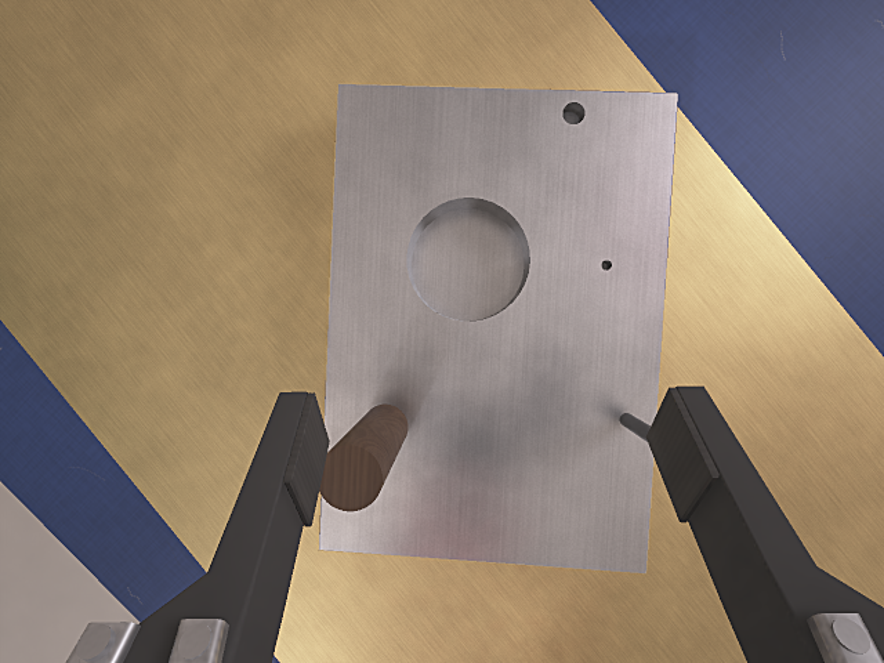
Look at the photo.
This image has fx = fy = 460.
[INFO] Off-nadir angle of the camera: 3°
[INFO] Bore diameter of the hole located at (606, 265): 0.4 cm
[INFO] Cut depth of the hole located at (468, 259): 2.0 cm
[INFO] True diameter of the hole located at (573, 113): 0.9 cm
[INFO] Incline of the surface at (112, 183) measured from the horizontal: 0°
